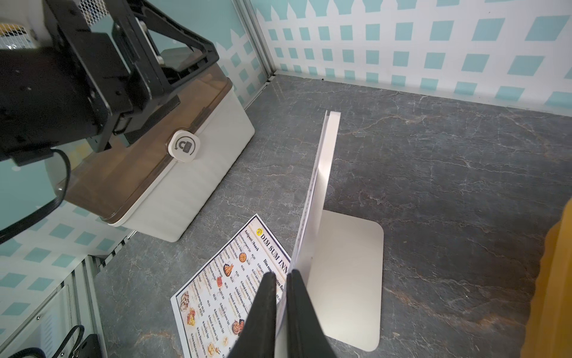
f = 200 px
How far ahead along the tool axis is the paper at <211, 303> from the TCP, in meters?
0.143 m.
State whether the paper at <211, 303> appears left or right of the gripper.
Left.
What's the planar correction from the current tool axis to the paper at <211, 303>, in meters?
0.117 m to the left / 0.240 m down.
